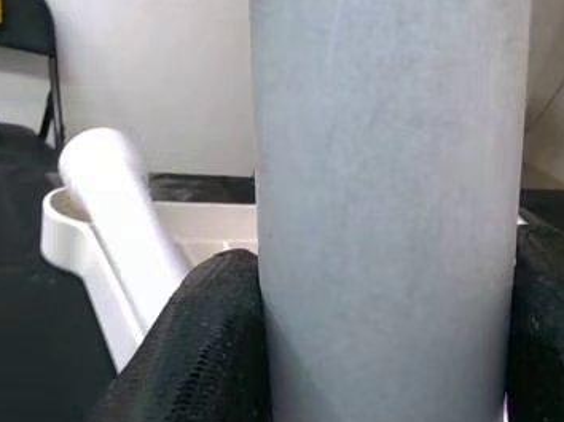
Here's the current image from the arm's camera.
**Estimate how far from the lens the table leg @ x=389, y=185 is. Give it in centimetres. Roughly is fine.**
about 7 cm

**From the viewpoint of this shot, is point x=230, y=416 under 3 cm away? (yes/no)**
no

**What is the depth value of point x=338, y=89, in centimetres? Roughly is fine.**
about 7 cm

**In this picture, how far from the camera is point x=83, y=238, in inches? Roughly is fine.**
about 12 in

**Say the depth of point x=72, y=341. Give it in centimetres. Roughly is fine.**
about 31 cm

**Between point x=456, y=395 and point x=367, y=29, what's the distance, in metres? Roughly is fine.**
about 0.04 m

